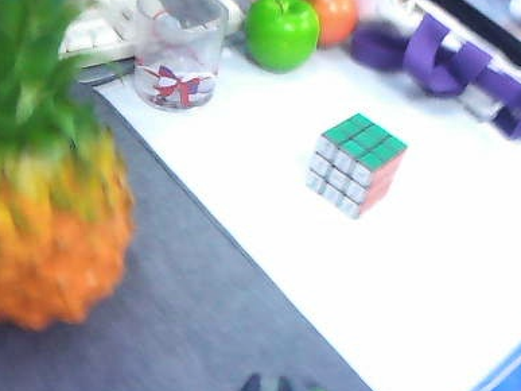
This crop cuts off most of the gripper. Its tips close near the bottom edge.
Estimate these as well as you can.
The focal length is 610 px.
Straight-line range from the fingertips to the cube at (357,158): 40 centimetres.
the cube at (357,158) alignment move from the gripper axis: 3 centimetres right, 17 centimetres down.
